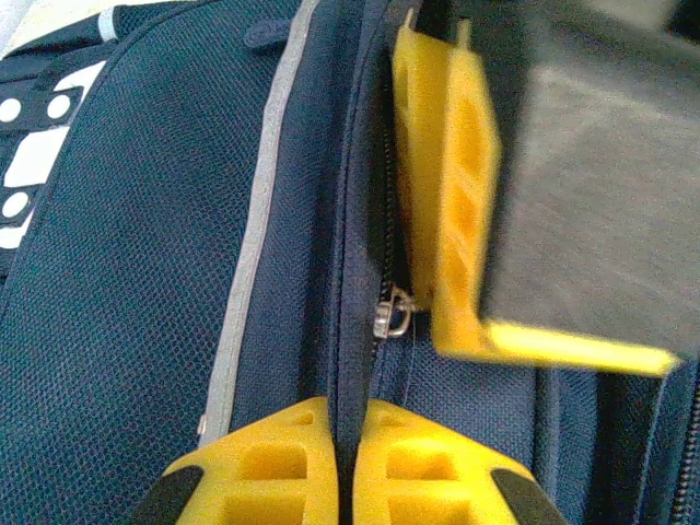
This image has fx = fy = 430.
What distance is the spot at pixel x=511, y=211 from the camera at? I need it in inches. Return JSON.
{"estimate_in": 1.9}
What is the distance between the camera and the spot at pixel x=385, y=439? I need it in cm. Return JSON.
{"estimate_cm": 7.3}
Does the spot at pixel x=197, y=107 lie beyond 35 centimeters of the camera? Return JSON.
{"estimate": false}
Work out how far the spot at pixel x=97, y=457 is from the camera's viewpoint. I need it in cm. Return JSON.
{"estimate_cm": 11.4}
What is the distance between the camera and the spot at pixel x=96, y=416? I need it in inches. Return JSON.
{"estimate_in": 4.6}
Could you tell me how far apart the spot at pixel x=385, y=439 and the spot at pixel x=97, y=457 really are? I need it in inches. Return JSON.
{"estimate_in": 3.4}
